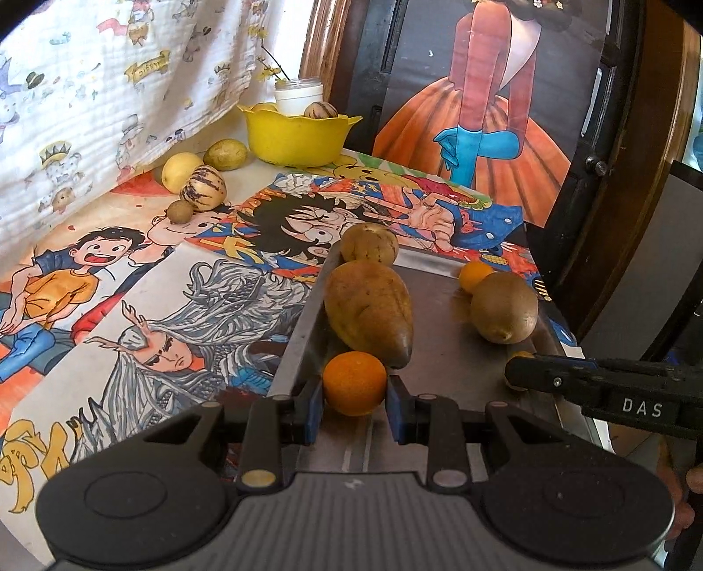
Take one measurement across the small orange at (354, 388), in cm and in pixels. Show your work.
Real size ~ 2.9 cm
Edges: (354, 351), (354, 416)
Size in pixels = 416 - 351 = 65 px
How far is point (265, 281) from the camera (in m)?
0.241
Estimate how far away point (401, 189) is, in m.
0.437
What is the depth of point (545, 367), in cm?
15.2
